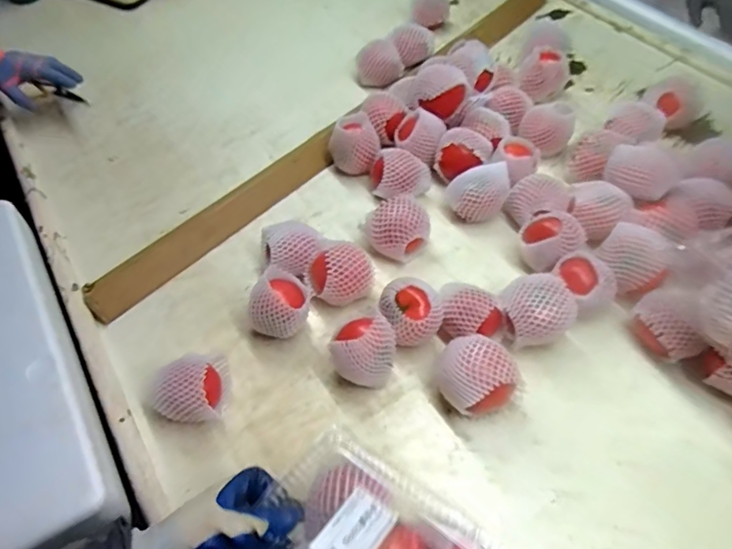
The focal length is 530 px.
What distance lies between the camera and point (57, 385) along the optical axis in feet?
1.84

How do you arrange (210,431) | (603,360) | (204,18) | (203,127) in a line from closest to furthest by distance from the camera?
(210,431) < (603,360) < (203,127) < (204,18)

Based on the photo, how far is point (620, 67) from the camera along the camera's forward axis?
1.08 m

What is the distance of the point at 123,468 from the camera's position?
0.56 meters

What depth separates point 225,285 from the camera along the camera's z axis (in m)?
0.73

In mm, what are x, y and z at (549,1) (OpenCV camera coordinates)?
(400, -600, 1203)

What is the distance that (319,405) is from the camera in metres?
0.64

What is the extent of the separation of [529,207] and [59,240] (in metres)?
0.69

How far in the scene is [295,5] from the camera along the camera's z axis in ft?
3.89

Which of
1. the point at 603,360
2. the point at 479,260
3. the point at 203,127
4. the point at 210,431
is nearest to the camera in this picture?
the point at 210,431

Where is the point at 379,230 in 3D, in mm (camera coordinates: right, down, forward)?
(17, -61, 743)

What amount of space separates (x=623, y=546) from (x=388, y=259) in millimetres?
429

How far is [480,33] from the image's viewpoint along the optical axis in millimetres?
1111

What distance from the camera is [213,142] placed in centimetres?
91.5

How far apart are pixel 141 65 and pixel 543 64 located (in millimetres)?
771

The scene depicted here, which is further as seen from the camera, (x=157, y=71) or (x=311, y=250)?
(x=157, y=71)

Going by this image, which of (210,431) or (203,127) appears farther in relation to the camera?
(203,127)

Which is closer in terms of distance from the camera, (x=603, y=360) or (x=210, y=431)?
(x=210, y=431)

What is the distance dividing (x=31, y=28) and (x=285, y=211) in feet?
2.50

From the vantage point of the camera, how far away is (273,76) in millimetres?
1062

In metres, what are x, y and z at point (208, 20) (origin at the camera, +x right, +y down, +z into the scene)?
(-0.352, -0.568, 1.156)

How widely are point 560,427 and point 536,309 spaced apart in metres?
0.14

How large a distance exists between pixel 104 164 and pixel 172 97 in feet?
0.70
